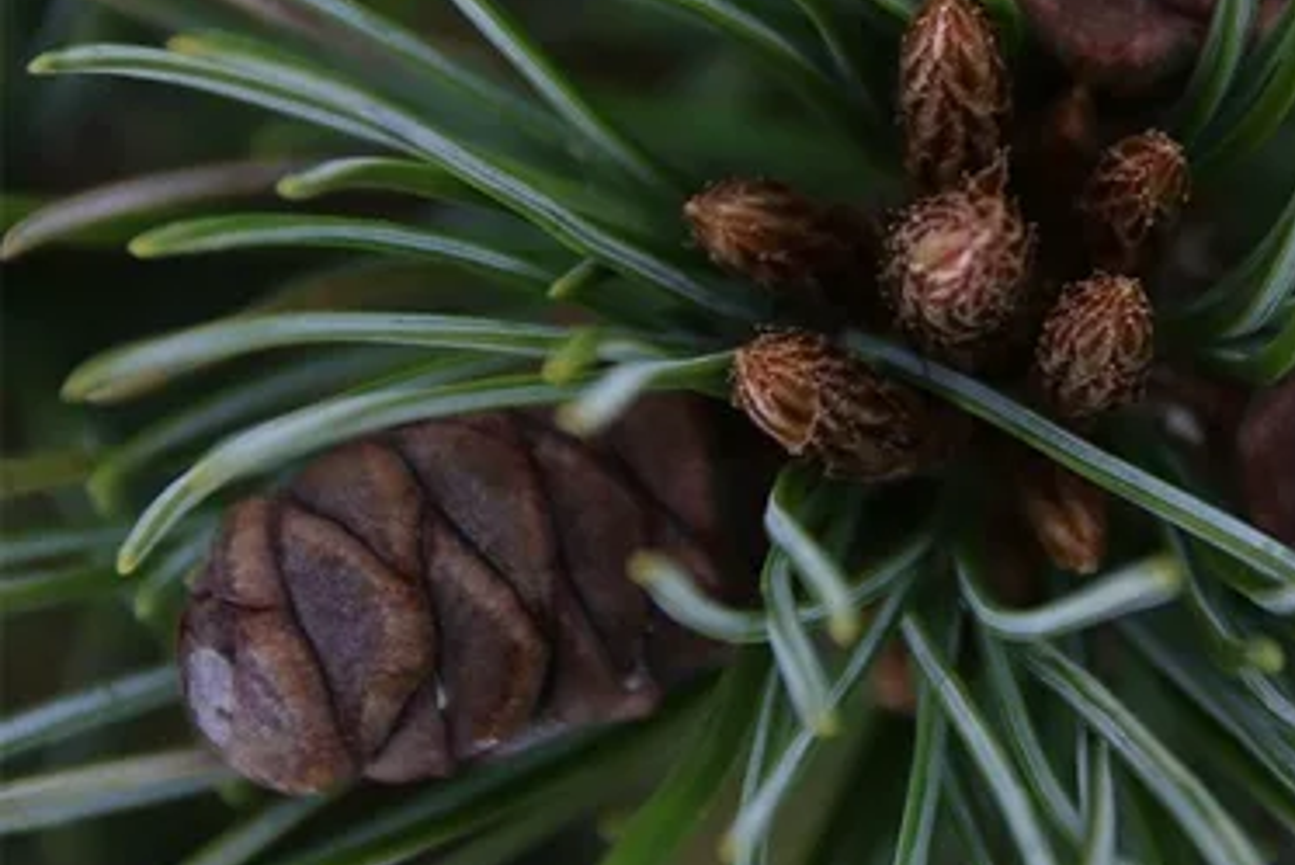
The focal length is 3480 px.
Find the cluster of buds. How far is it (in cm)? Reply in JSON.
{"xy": [959, 279], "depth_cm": 20.9}
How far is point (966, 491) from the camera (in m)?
0.232
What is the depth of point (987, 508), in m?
0.234
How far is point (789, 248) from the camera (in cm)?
22.2
